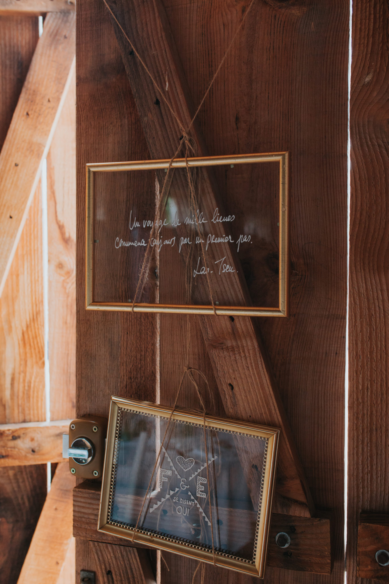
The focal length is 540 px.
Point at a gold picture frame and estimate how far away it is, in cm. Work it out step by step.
Location: (192, 308)
Opposite edges: (85, 239), (289, 236)
Apparent size = sqrt((289 - 85)**2 + (239 - 236)**2) = 204 px
Actual size ~ 28.7 cm
Depth = focal length * actual size / apparent size = 540 * 28.7 / 204 = 76.0 cm
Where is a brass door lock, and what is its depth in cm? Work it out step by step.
Location: (85, 446)
Opposite edges: (83, 478), (88, 416)
Apparent size = sqrt((88 - 83)**2 + (478 - 416)**2) = 62 px
Actual size ~ 10.2 cm
Depth = focal length * actual size / apparent size = 540 * 10.2 / 62 = 88.8 cm
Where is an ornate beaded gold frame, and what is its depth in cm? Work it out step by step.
Location: (178, 543)
Opposite edges: (108, 433), (268, 534)
Apparent size = sqrt((268 - 108)**2 + (534 - 433)**2) = 189 px
Actual size ~ 27.7 cm
Depth = focal length * actual size / apparent size = 540 * 27.7 / 189 = 79.1 cm
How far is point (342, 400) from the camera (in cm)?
79.1
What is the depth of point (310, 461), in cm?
80.3
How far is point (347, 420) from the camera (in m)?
0.788
